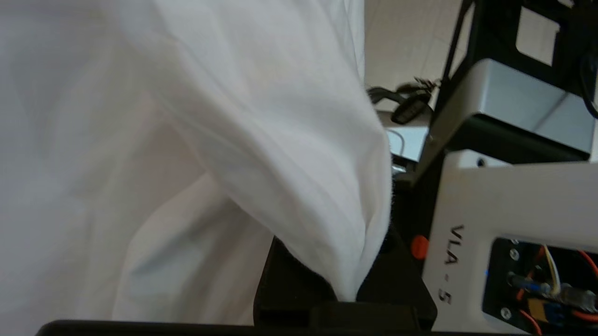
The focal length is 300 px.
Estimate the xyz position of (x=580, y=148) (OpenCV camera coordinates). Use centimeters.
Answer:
(26.3, -2.0, 28.8)

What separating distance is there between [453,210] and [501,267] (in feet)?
0.353

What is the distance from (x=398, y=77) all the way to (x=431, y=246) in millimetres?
922

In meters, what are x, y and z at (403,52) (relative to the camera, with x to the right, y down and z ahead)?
(0.358, -0.412, 1.075)

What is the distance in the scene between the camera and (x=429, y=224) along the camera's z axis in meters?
0.276

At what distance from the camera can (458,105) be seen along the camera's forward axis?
0.984 feet

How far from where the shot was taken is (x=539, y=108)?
0.940ft

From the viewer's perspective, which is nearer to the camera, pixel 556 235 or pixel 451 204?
pixel 556 235

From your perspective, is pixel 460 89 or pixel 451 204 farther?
pixel 460 89

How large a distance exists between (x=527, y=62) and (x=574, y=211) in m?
0.204

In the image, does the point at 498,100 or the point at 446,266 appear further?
the point at 498,100

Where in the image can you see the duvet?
[289,140]

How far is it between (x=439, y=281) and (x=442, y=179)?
8.8 centimetres

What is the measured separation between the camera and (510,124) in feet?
0.909

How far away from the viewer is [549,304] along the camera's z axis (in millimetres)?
269

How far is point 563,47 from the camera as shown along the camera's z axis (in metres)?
0.313

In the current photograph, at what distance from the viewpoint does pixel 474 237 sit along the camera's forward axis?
0.230 meters

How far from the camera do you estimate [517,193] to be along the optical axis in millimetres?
210
